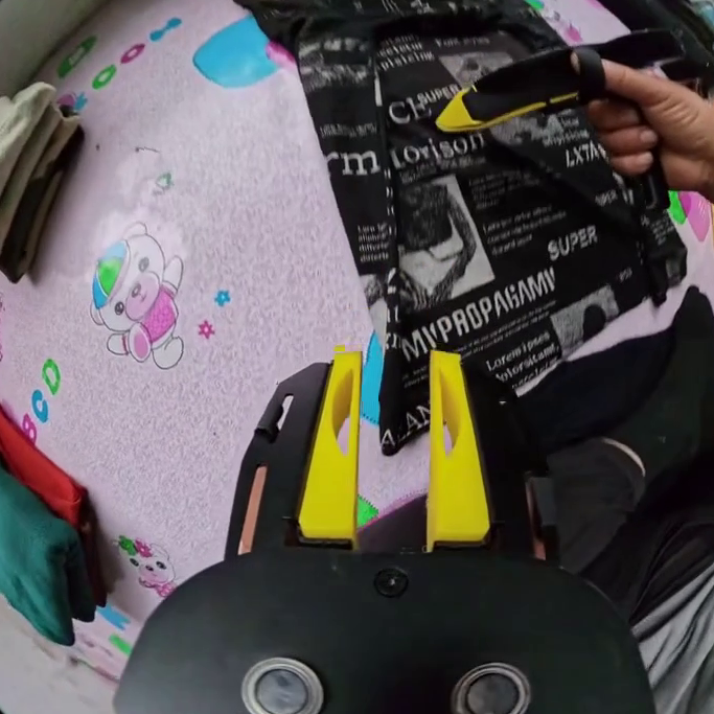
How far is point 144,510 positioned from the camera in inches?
12.95

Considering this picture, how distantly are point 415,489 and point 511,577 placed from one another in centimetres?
29.7

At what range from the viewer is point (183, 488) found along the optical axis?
1.054ft

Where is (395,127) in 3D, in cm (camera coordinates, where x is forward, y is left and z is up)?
(24.0, -3.4, 22.7)

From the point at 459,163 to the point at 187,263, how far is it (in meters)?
0.297

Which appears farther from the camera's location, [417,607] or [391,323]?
[391,323]

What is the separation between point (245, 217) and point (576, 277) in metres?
0.371

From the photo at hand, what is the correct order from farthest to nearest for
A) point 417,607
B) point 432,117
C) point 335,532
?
1. point 432,117
2. point 335,532
3. point 417,607

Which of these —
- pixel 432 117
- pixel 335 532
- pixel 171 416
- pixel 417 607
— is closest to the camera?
pixel 417 607

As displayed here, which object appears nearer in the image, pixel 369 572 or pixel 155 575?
pixel 369 572

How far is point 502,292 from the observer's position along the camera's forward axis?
279mm

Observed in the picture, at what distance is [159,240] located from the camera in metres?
0.273

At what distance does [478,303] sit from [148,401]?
1.267 feet

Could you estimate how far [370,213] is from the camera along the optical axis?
0.885 ft

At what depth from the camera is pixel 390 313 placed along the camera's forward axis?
0.281m

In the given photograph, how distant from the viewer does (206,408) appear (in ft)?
0.993

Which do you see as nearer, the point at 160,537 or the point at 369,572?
the point at 369,572

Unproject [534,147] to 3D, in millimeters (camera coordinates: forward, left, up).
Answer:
(247, -196, 240)

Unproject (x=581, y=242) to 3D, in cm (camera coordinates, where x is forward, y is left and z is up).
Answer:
(27.1, -26.3, 13.9)

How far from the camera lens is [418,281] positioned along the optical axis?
27.9 centimetres

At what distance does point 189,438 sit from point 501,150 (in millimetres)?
474

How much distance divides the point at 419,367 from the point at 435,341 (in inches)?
1.20

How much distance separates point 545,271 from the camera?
27.6cm
